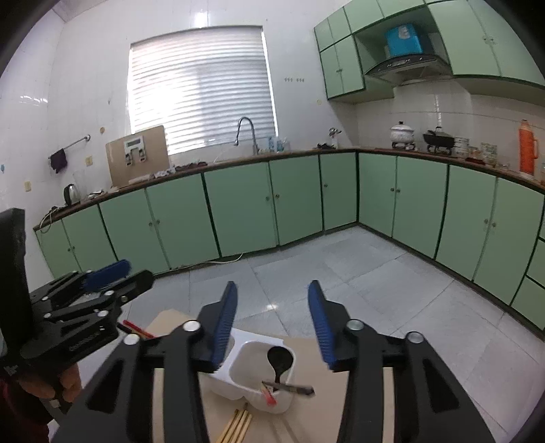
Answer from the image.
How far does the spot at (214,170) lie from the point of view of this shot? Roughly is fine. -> 1.4 metres.
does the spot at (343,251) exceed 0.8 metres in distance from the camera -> Yes.
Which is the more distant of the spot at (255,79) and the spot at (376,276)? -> The spot at (255,79).
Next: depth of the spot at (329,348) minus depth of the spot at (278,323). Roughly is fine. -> -0.9 metres.
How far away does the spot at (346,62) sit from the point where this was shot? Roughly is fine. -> 1.4 metres.
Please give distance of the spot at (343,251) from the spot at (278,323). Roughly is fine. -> 0.8 metres.
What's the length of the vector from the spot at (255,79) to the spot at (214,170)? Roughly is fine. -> 1.2 metres.
